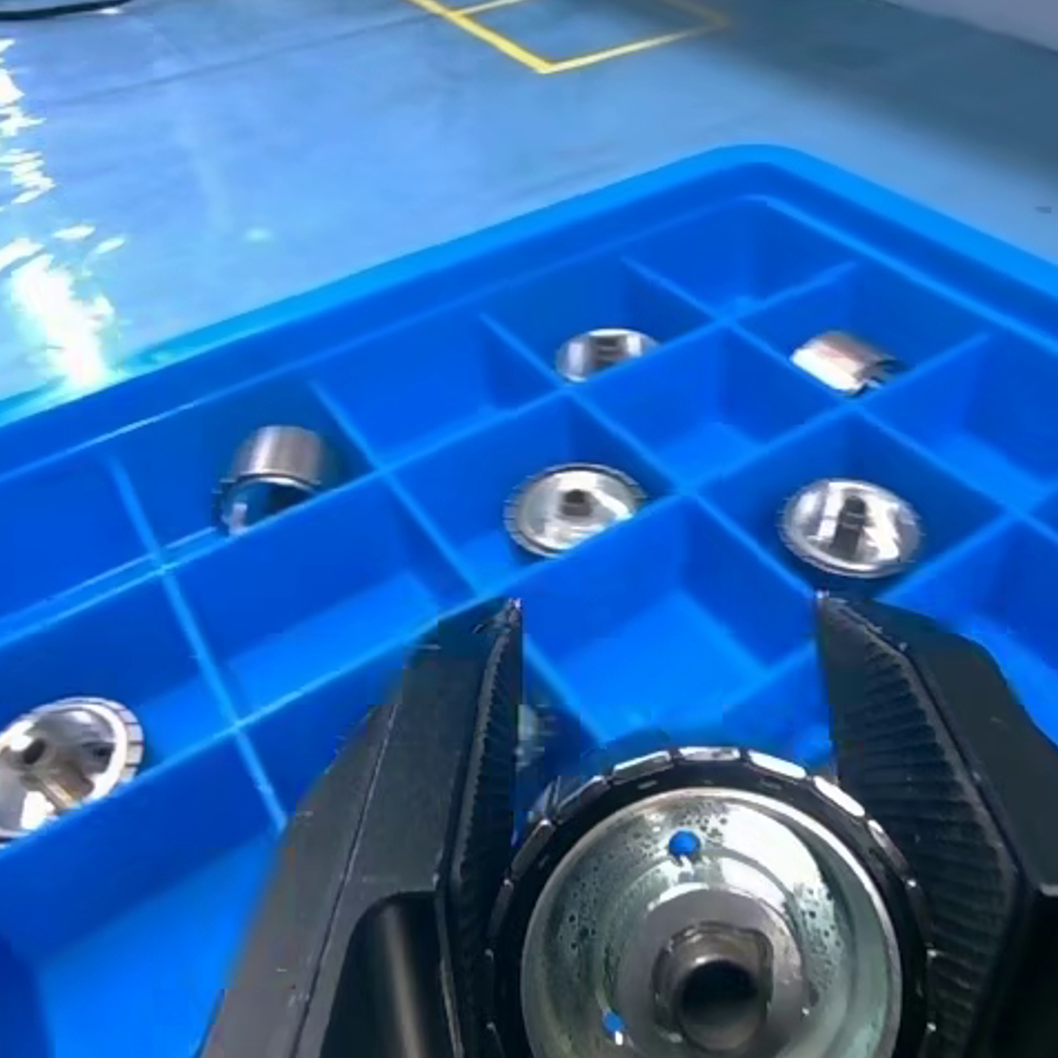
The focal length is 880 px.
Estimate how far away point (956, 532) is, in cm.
21.3
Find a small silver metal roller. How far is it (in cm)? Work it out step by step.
Location: (572, 503)
Opposite edges: (509, 533), (624, 476)
Size in the image = √((624 − 509)² + (533 − 476)²) = 128 px
Actual size ≈ 3.3 cm
Depth = focal length × actual size ÷ size in the image = 880 × 3.3 ÷ 128 = 22.7 cm
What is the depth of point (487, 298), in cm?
26.3
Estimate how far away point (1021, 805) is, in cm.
6.3
